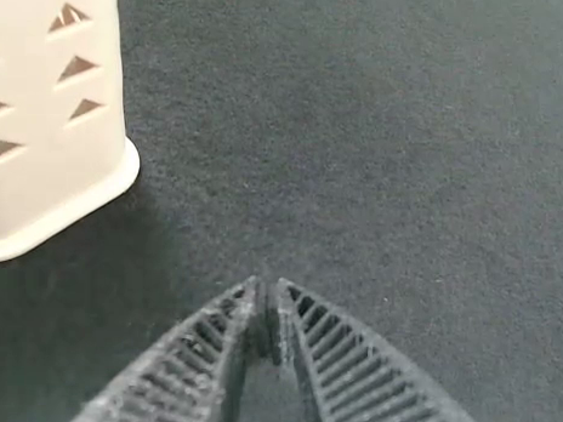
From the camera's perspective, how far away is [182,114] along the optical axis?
0.792 ft

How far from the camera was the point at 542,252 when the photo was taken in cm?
23.1

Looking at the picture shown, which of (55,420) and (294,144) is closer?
(55,420)

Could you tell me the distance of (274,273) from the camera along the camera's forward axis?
8.04 inches

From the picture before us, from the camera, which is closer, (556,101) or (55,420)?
(55,420)

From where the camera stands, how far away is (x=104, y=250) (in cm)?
19.9

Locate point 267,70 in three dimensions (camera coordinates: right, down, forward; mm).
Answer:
(-7, -67, 266)

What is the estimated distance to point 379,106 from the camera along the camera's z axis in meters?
0.266

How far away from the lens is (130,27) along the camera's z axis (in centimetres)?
26.7

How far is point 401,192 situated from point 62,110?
137mm

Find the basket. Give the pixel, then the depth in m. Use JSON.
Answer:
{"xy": [27, 96], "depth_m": 0.157}

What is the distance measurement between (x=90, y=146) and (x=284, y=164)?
0.262 ft

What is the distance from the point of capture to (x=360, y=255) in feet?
0.705

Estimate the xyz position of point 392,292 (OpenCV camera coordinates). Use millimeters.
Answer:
(42, 31, 207)

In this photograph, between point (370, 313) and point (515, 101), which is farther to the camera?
point (515, 101)

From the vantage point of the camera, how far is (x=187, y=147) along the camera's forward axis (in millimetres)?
232

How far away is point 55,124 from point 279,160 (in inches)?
3.67

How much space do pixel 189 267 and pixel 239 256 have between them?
0.73 inches
